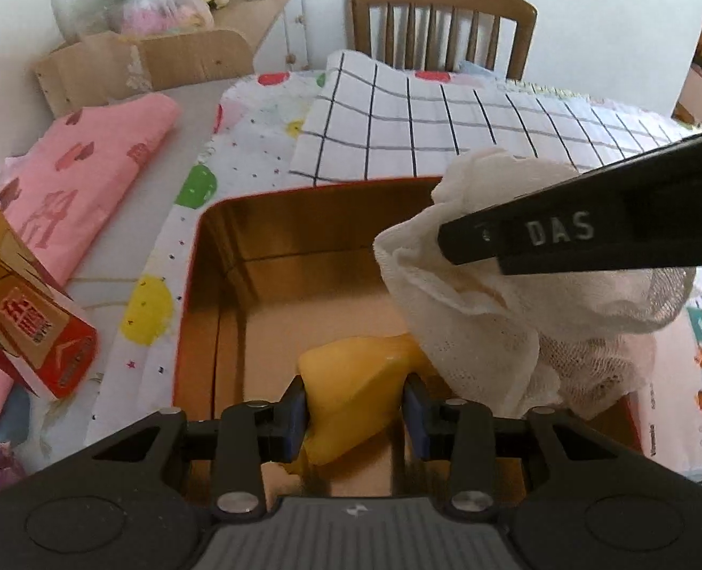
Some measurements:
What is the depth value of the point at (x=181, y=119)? Approximately 15.0 inches.
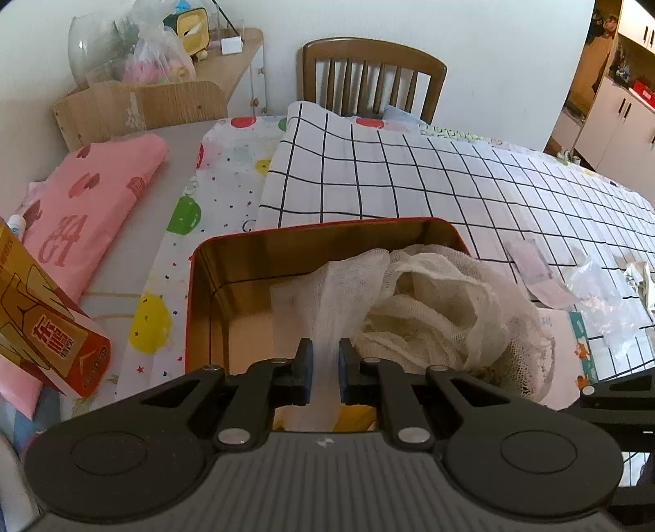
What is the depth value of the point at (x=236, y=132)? Approximately 15.2 inches.
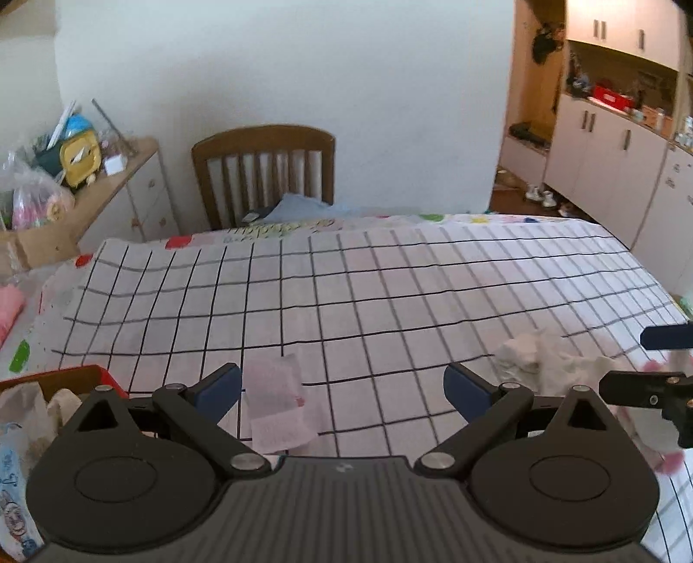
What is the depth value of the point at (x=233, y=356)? Approximately 11.4 inches.
